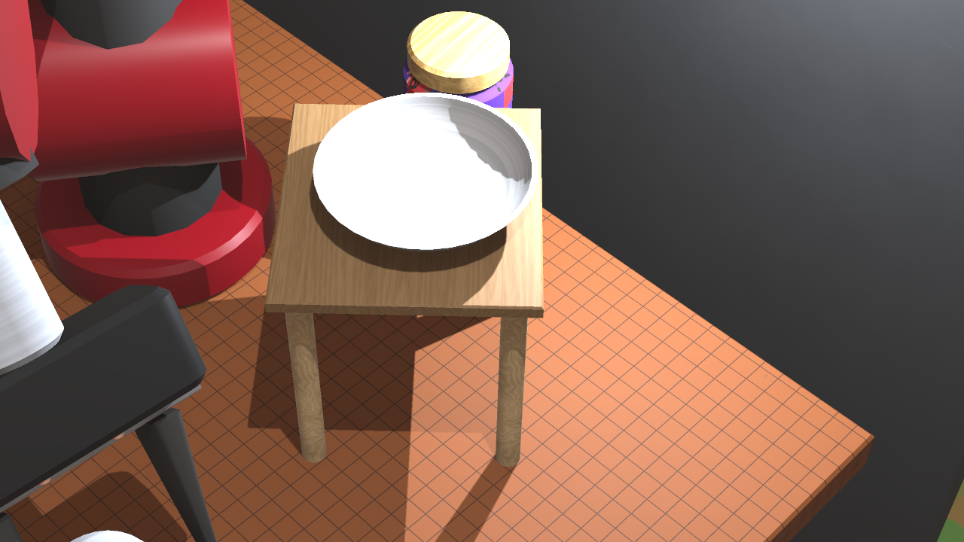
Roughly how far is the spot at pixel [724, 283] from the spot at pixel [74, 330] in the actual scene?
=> Roughly 59.7 cm.
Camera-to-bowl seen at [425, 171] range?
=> It's 77.9 cm away.
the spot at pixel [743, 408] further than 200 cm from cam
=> no
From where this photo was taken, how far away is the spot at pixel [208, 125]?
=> I'd estimate 82.3 cm.
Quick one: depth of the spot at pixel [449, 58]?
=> About 83.8 cm from the camera.
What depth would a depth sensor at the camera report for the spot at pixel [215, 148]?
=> Depth: 84.0 cm.
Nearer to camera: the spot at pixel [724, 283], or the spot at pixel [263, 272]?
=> The spot at pixel [263, 272] is closer to the camera.
